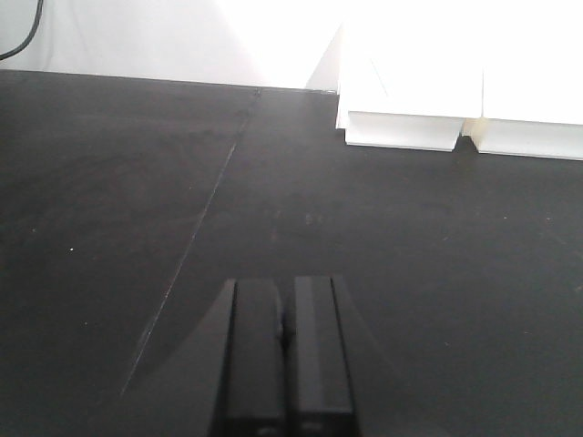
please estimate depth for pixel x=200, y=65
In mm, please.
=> 739mm
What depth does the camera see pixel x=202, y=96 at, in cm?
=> 67.8cm
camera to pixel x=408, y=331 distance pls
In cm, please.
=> 30.6cm
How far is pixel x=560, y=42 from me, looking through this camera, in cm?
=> 60.9cm
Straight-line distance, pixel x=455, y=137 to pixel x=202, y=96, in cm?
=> 36.5cm
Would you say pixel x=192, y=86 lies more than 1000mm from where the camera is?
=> no
